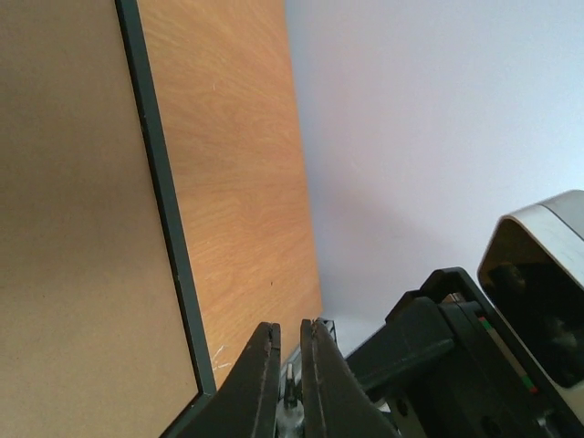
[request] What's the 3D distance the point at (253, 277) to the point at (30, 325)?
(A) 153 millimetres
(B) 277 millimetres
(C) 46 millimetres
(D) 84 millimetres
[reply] B
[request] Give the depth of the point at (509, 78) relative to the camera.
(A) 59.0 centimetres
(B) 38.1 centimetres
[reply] A
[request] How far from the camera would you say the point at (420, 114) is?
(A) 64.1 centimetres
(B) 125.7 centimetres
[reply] A
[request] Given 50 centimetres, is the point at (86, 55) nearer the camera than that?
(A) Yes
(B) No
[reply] A
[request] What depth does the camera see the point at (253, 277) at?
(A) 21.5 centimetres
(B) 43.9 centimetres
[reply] B
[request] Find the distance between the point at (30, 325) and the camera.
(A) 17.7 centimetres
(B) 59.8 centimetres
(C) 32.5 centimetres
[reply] A
